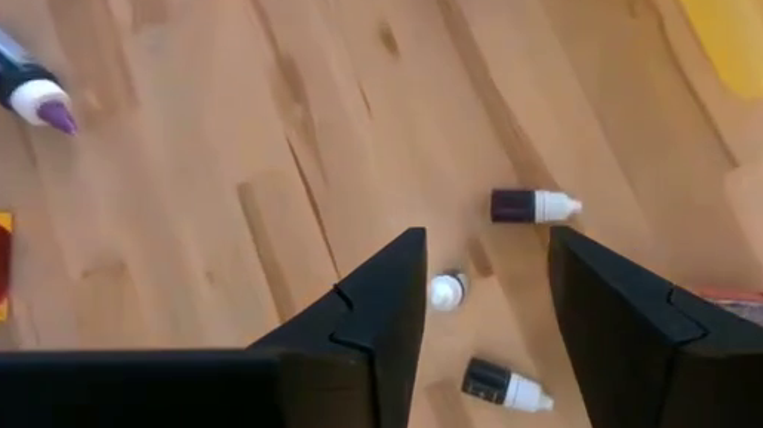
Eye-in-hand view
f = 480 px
Query: Which side of the fingers is the white cap seen at (554, 205) on, and how far over? Answer in millimeters.
Result: right 43 millimetres
Query: In gripper coordinates, how is the small white-capped bottle seen at (449, 283) offset from the fingertips? Answer in millimeters.
Result: left 13 millimetres, down 84 millimetres, forward 114 millimetres
Query: Does the TCP fall short of the white cap seen at (554, 205) after 240 millimetres along its heading? Return a boolean.
Result: false
